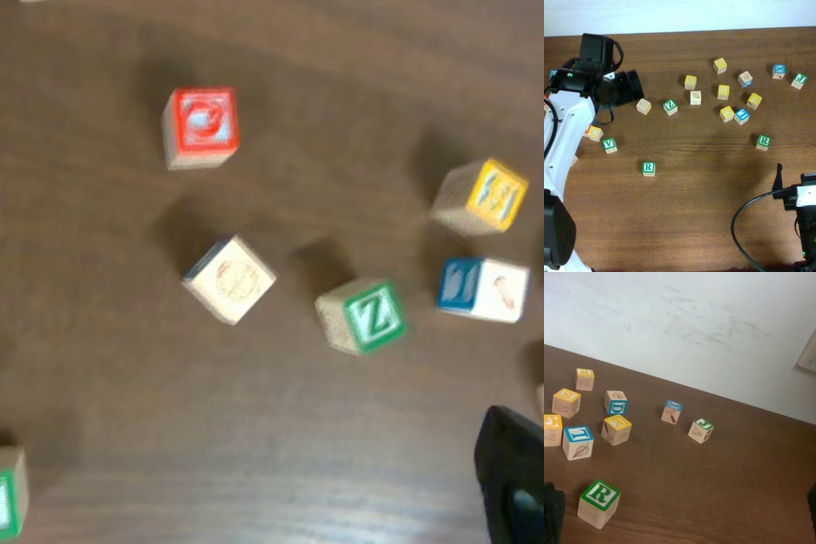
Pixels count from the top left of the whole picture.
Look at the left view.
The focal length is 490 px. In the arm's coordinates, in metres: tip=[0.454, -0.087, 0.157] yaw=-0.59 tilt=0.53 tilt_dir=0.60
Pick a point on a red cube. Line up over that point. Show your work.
Red cube: at (203, 125)
Where the gripper would land: (134, 346)
Offset right in the image ≈ 0.029 m
Offset up in the image ≈ 0.110 m
Image right, in the arm's axes = (cos(yaw), sin(yaw)) = (cos(-0.59), sin(-0.59)) = (0.831, -0.556)
Image up, in the arm's axes = (-sin(yaw), cos(yaw)) = (0.556, 0.831)
Move = offset right × image right + offset up × image up = 0.029 × (0.831, -0.556) + 0.110 × (0.556, 0.831) = (0.085, 0.075) m
Target = tip + move = (0.454, -0.087) + (0.085, 0.075) = (0.539, -0.012) m
Distance to move = √(0.085² + 0.075²) = 0.113 m
Lined up already (within 0.02 m)? 0.113 ≥ 0.02, so no
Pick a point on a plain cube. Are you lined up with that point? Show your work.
Plain cube: at (228, 280)
Where the gripper would land: (134, 346)
Offset right in the image ≈ 0.042 m
Offset up in the image ≈ 0.034 m
Image right, in the arm's axes = (cos(yaw), sin(yaw)) = (cos(-0.59), sin(-0.59)) = (0.831, -0.556)
Image up, in the arm's axes = (-sin(yaw), cos(yaw)) = (0.556, 0.831)
Move = offset right × image right + offset up × image up = 0.042 × (0.831, -0.556) + 0.034 × (0.556, 0.831) = (0.054, 0.005) m
Target = tip + move = (0.454, -0.087) + (0.054, 0.005) = (0.508, -0.082) m
Distance to move = √(0.054² + 0.005²) = 0.054 m
Lined up (within 0.02 m)? 0.054 ≥ 0.02, so no
